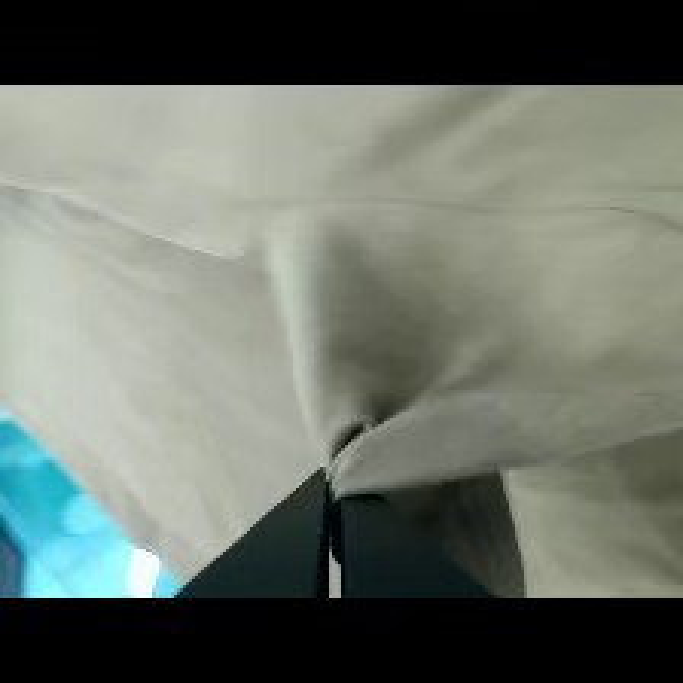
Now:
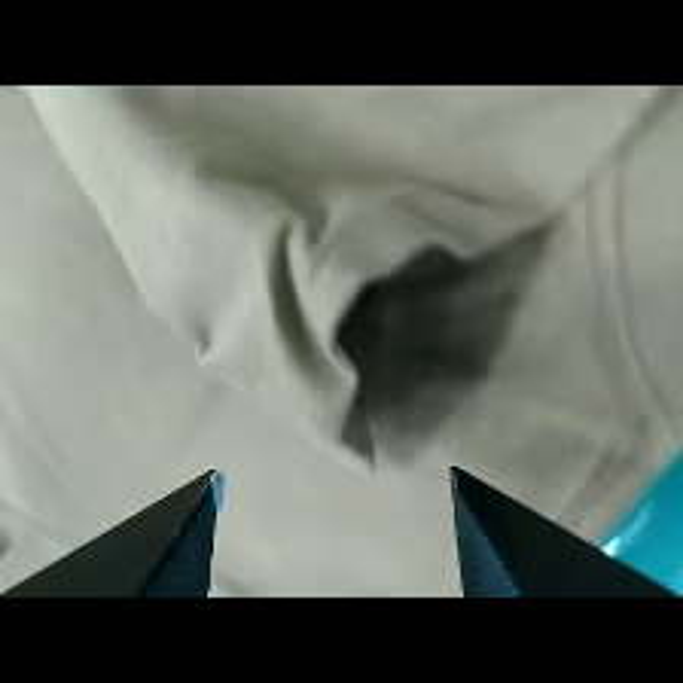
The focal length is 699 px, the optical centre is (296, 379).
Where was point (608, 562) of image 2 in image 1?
on the gripper
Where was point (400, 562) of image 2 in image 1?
out of view
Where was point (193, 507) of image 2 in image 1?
on the gripper
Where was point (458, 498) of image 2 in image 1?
on the gripper
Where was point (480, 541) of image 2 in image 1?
on the gripper
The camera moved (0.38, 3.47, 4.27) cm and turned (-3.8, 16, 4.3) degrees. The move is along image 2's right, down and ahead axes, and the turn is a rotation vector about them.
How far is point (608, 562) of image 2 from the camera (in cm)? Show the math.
Same point in image 1: it moves with the camera, so can't triangulate
Depth by eye ≈ 11.3 cm
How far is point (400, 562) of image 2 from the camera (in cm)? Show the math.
Same point in image 1: out of view, so can't triangulate
Depth by eye ≈ 25.9 cm
